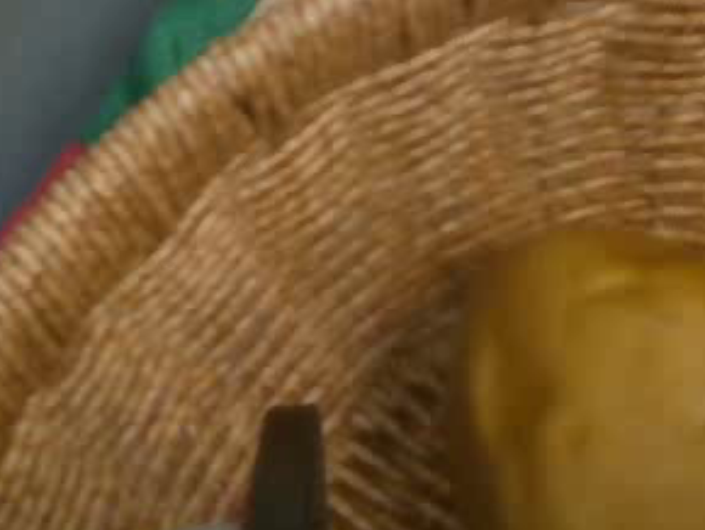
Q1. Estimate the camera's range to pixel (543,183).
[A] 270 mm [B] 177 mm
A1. [A] 270 mm

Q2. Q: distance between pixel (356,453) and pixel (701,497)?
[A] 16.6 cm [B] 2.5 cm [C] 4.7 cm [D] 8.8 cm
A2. [D] 8.8 cm

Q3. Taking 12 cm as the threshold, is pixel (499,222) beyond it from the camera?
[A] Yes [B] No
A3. [A] Yes

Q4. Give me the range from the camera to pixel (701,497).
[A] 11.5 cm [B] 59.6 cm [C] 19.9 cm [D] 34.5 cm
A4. [C] 19.9 cm

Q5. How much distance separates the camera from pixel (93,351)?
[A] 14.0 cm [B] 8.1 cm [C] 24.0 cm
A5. [C] 24.0 cm

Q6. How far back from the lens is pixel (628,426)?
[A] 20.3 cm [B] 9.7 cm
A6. [A] 20.3 cm

